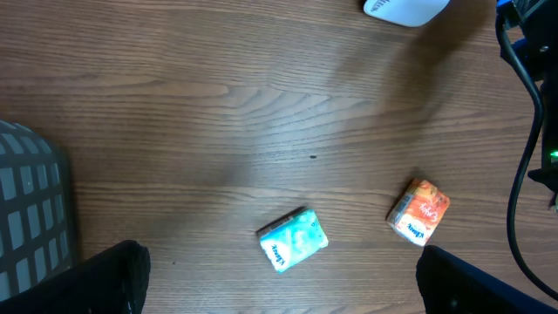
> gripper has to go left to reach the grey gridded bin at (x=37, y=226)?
yes
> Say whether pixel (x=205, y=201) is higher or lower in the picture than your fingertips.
higher
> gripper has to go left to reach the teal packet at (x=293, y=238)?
no
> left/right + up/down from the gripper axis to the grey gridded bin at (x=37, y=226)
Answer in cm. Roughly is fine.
left 20 cm, down 8 cm
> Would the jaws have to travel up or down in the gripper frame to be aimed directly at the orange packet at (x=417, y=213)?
down
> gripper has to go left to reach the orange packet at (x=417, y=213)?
no
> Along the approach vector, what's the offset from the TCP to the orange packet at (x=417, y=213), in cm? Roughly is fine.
23 cm
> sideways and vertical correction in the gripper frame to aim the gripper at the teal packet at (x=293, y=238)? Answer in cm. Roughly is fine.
right 2 cm, down 17 cm
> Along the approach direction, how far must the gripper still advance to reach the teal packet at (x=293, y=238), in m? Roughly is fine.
0.19 m
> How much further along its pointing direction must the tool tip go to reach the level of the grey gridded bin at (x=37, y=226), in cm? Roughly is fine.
11 cm
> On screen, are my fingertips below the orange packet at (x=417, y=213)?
yes
